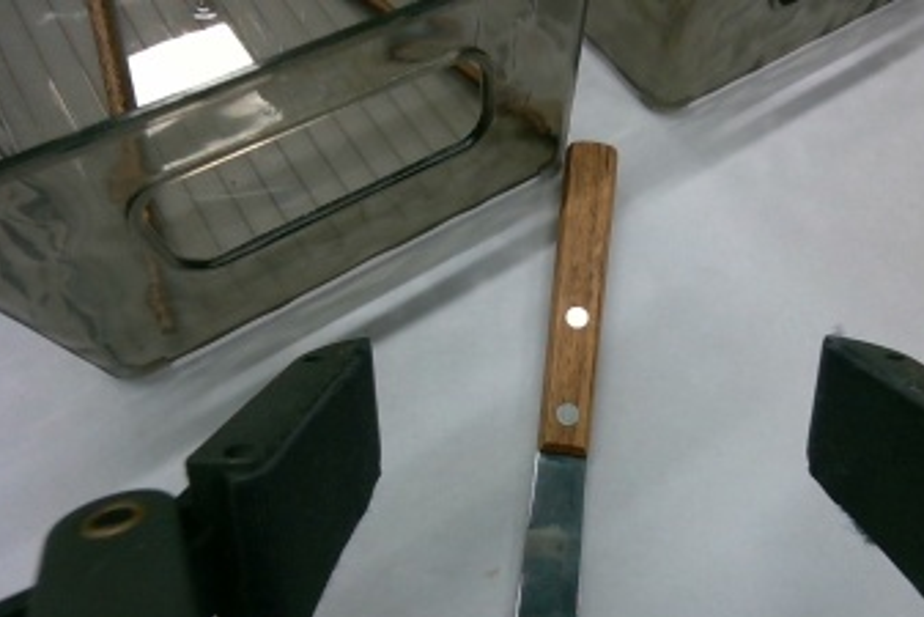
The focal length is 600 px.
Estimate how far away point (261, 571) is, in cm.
6.5
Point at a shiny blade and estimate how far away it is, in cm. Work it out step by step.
Position in the image: (549, 571)
Endpoints: (525, 555), (580, 559)
Span in the image = √((580 - 525)² + (559 - 555)²) = 55 px
Actual span ≈ 1.3 cm
Depth = focal length · actual span / span in the image = 600 · 1.3 / 55 = 14.2 cm
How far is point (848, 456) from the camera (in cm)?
8.9
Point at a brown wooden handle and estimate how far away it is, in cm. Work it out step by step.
Position in the image: (590, 160)
Endpoints: (552, 296), (601, 301)
Span in the image = √((601 - 552)² + (301 - 296)²) = 49 px
Actual span ≈ 1.4 cm
Depth = focal length · actual span / span in the image = 600 · 1.4 / 49 = 17.1 cm
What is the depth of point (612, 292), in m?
0.18
